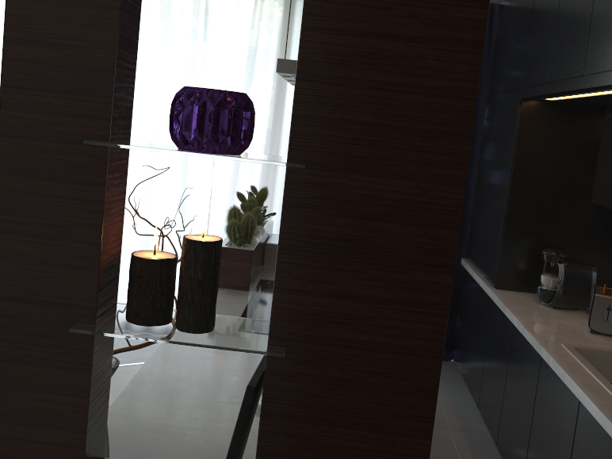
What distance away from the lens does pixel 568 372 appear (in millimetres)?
2721

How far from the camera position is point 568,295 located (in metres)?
3.70

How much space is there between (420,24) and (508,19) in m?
3.72

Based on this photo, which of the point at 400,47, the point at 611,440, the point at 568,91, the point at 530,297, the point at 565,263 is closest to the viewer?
the point at 400,47

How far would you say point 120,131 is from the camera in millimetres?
1124

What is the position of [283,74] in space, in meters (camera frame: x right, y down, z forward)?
(-0.10, -0.69, 3.09)

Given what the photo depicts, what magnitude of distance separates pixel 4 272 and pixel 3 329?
92 mm

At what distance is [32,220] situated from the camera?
1.10m

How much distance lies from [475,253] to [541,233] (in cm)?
73

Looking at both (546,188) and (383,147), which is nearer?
(383,147)

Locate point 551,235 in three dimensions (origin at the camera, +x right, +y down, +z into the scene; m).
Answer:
(1.41, 0.03, 4.02)

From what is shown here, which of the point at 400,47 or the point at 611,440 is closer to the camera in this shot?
the point at 400,47

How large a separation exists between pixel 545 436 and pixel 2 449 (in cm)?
240

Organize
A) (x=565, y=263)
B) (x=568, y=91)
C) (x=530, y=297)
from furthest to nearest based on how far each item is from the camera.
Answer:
(x=530, y=297) → (x=565, y=263) → (x=568, y=91)

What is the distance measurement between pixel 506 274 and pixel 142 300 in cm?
326

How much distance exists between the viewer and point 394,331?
43.2 inches

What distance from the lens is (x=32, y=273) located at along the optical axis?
1.11 meters

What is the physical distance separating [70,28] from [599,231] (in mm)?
3600

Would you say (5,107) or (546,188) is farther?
(546,188)

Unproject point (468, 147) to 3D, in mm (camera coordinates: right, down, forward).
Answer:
(245, -123, 1051)

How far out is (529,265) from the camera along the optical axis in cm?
405

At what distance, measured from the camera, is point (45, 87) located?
1068mm

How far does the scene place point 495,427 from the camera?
3750 mm
